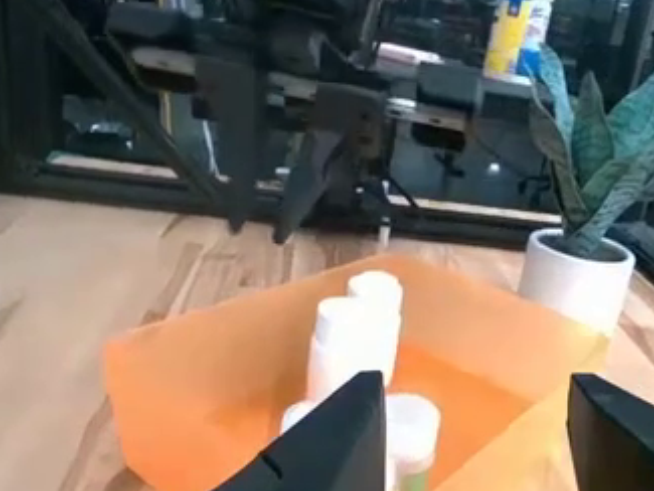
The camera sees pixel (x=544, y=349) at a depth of 0.424 m.
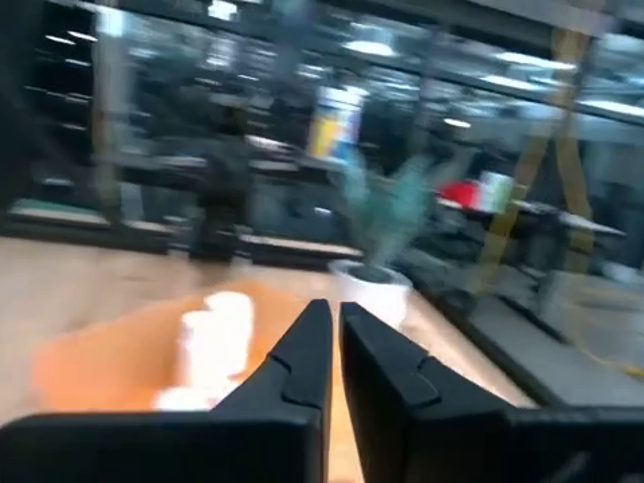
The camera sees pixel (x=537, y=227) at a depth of 2.843 m.
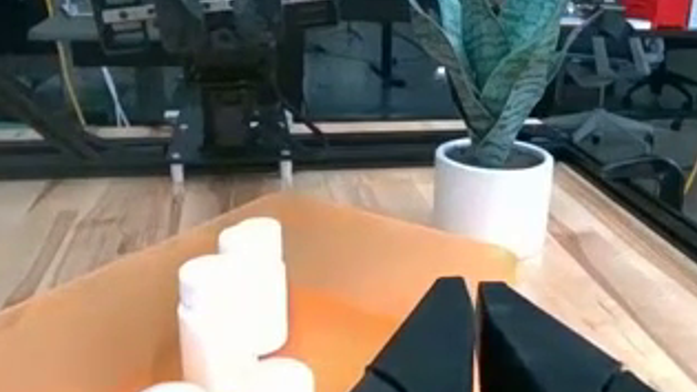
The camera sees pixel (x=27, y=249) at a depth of 0.565 m.
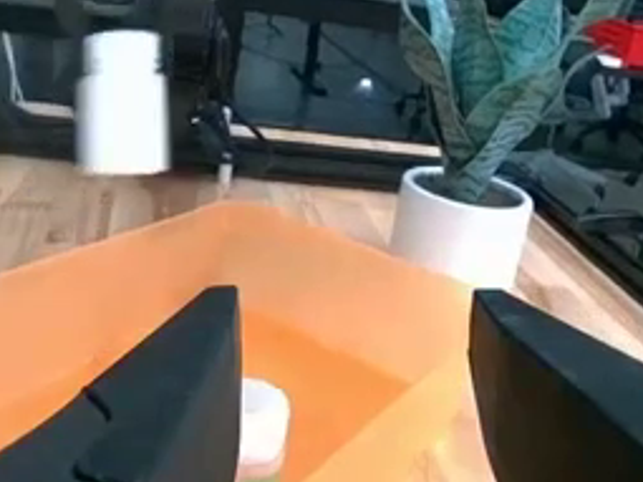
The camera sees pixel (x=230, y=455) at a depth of 0.096 m.
